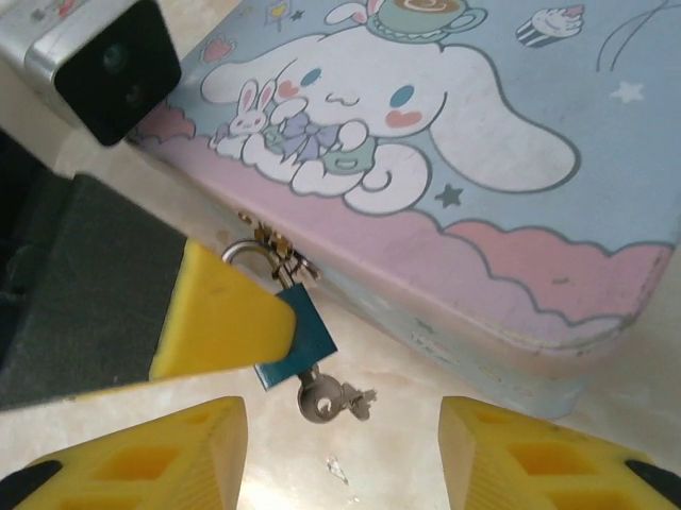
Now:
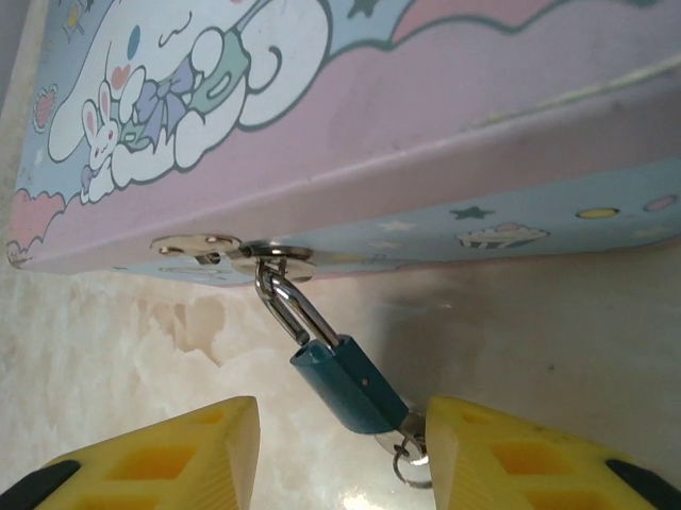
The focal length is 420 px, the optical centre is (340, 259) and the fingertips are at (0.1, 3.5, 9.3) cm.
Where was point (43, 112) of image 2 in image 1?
[213, 51]
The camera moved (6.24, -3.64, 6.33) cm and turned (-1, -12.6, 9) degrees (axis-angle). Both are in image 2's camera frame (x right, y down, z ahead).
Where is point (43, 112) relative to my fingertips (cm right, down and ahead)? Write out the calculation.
Match in image 1: (213, 51)
Lens distortion: small
Without the rotation = (213, 51) rotated by (1, 12.6, -9) degrees = (278, 67)
Shift in x = 278 - 43 = 235 px
Pixels from centre = 278 - 340 = -62 px
Depth = (focal length * move right - pixels from centre * move ahead) / shift = (420 * 6.24 - (-62) * 6.33) / 235 = (2620.8 - (-392.46)) / 235 = 3013.26 / 235 = 12.8 cm
Right of the camera ≈ -9.2 cm
Down from the camera ≈ -4.6 cm
Offset = (right, down, depth) - fingertips = (-9.2, -4.6, 12.8) - (0.1, 3.5, 9.3) = (-9.3, -8.1, 3.5) cm
Between the fingers? no
